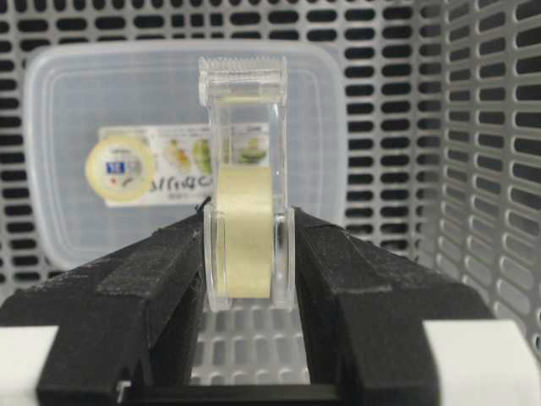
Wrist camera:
1. Find the depth of the spot at pixel [504, 161]. In millimetres, please. Tell me briefly.
The z-distance from the camera to the spot at pixel [504, 161] is 347 millimeters.
2. Find the depth of the spot at pixel [253, 20]. In millimetres, please. Tell me briefly.
The z-distance from the camera to the spot at pixel [253, 20] is 418 millimeters.
3. Find the depth of the spot at pixel [166, 28]. In millimetres, please. Tell me briefly.
The z-distance from the camera to the spot at pixel [166, 28] is 405 millimeters.
4. Find the depth of the spot at pixel [427, 178]. In millimetres, please. Tell me briefly.
The z-distance from the camera to the spot at pixel [427, 178] is 445 millimeters.
5. Find the depth of the spot at pixel [167, 167]. In millimetres, please. Tell me briefly.
The z-distance from the camera to the spot at pixel [167, 167] is 354 millimeters.
